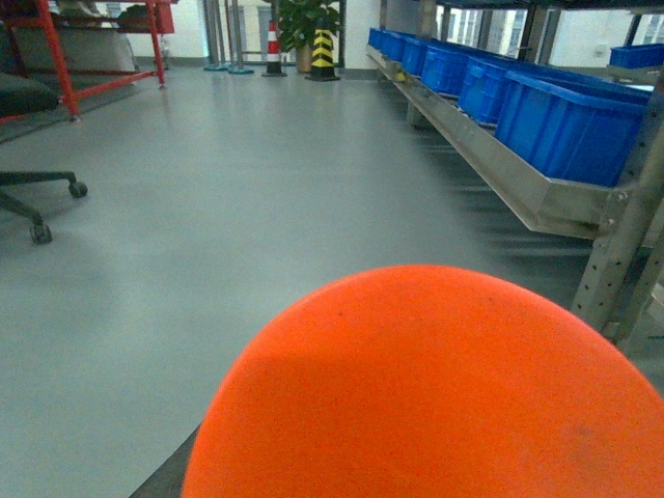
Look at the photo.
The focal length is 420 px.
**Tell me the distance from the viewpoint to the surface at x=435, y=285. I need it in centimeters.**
9.1 centimeters or so.

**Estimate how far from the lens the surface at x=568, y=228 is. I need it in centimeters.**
Roughly 85.5 centimeters from the viewpoint.

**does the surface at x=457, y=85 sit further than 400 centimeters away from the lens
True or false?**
False

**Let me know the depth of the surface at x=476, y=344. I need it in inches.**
Around 3.1 inches.

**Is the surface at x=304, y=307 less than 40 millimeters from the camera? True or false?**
False

